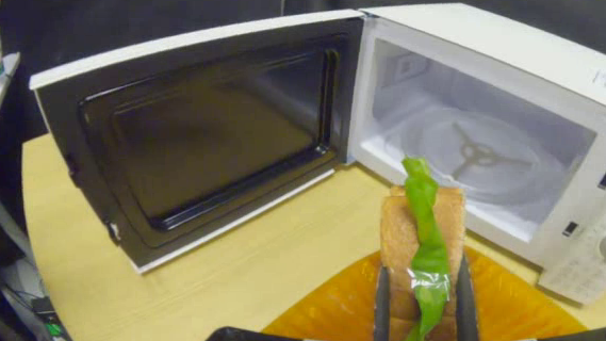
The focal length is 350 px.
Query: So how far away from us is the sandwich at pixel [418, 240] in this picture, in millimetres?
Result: The sandwich at pixel [418, 240] sits about 120 mm away.
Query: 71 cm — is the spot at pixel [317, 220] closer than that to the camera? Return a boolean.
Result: true
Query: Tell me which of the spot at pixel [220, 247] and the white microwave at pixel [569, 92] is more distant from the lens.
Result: the spot at pixel [220, 247]
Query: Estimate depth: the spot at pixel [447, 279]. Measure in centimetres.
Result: Roughly 11.0 cm.
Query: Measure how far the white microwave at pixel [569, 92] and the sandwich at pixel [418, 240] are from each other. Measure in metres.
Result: That's roughly 0.240 m.
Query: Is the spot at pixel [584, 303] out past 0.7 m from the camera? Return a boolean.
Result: false
